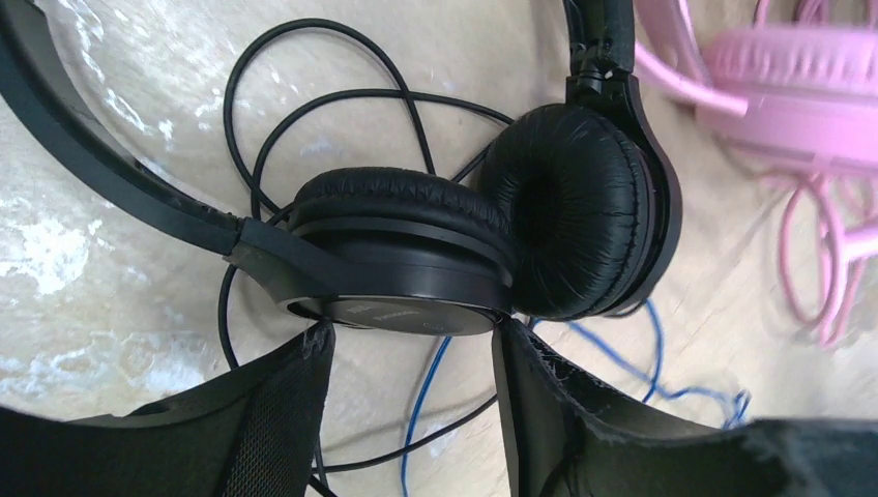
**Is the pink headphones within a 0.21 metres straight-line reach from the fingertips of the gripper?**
Yep.

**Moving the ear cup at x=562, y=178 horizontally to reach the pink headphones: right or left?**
Right.

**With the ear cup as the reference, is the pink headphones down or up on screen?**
Up.

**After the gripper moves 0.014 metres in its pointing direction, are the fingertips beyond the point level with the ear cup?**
Nope.

